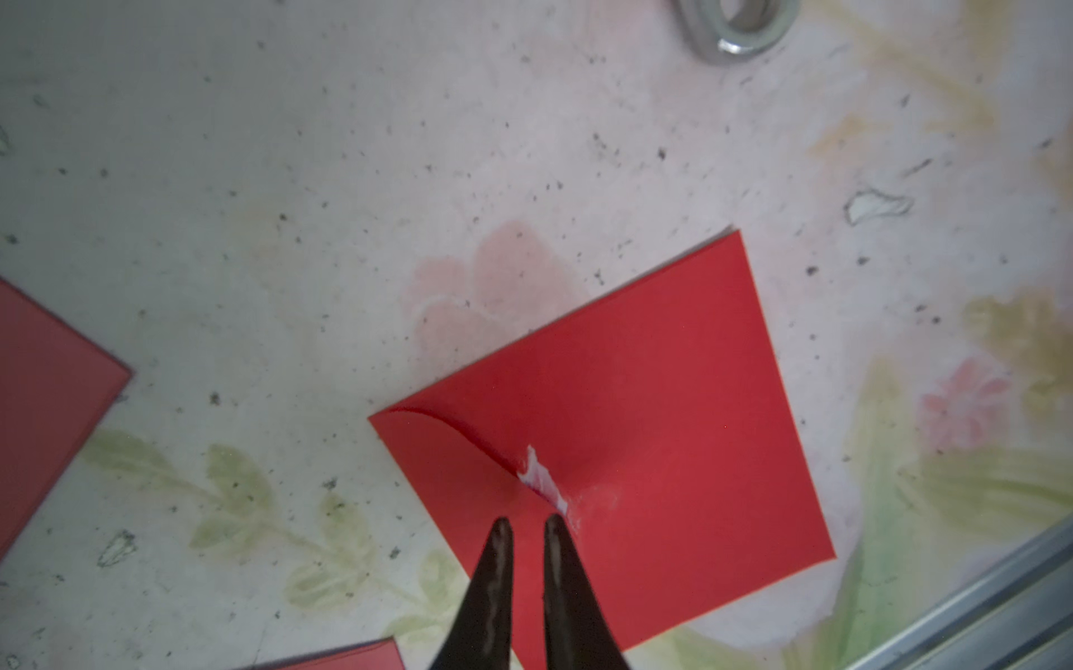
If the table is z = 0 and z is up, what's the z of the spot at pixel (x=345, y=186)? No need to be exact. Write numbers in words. Zero centimetres
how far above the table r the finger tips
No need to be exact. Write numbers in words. Two centimetres
